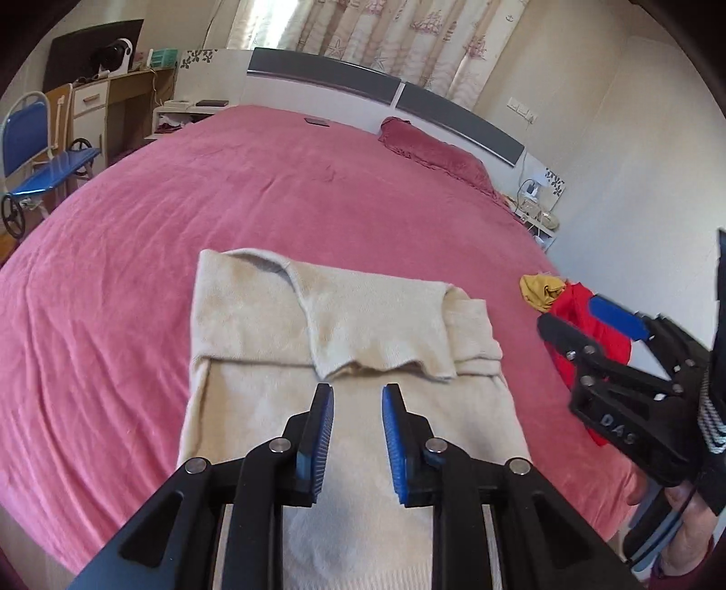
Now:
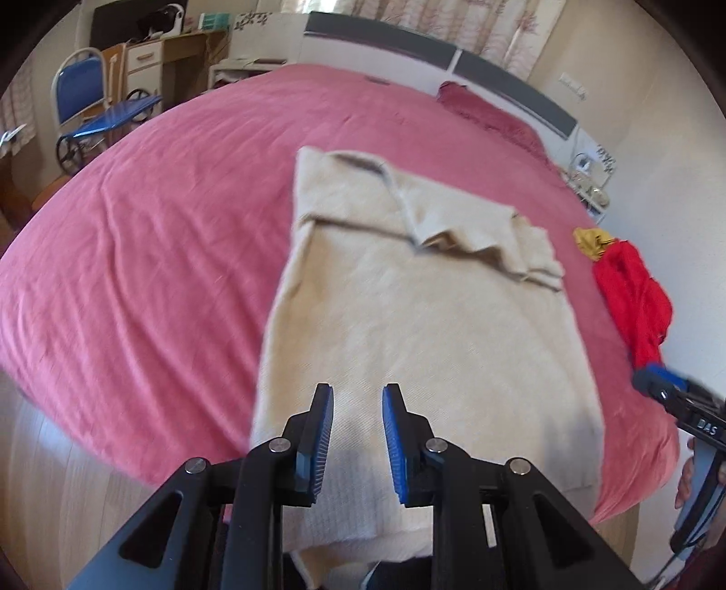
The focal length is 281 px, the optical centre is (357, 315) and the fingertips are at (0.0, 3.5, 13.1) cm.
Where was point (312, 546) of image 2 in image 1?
out of view
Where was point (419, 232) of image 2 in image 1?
[320, 365]
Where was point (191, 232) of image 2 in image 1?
[101, 368]
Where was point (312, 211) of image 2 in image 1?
[205, 350]
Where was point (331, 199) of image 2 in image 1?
[226, 330]
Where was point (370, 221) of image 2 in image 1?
[268, 354]
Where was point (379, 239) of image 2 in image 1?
[280, 372]
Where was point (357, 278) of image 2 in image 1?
[256, 427]
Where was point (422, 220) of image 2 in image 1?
[327, 344]
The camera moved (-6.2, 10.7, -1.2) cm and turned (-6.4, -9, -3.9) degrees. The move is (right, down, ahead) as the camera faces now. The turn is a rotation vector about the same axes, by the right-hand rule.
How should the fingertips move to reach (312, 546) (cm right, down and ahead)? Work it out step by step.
Same point in image 1: out of view, so can't triangulate
Depth by eye: about 14.4 cm
Right of the camera: about -3.1 cm
Down from the camera: about 16.1 cm
Offset = (right, down, depth) - fingertips = (-3.1, 16.1, 14.4) - (0.0, 3.5, 13.1) = (-3.1, 12.6, 1.3) cm
Between the fingers? no
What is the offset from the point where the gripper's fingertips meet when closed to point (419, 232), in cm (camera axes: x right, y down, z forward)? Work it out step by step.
Same point in image 1: (320, 365)
Lens distortion: small
Without the rotation = (320, 365) rotated by (6.4, 9, 3.9) degrees = (362, 332)
Disparity in y = 332 - 232 = 100 px
Pixels from centre = 332 - 315 = 17 px
Depth = (focal length * move down - pixels from centre * move ahead) / disparity = (281 * 10.7 - 17 * (-1.2)) / 100 = (3006.7 - (-20.4)) / 100 = 3027.1 / 100 = 30.3 cm
Right of the camera: about 7.0 cm
Down from the camera: about -9.4 cm
Offset = (right, down, depth) - fingertips = (7.0, -9.4, 30.3) - (0.0, 3.5, 13.1) = (7.0, -12.9, 17.2) cm
Between the fingers? no
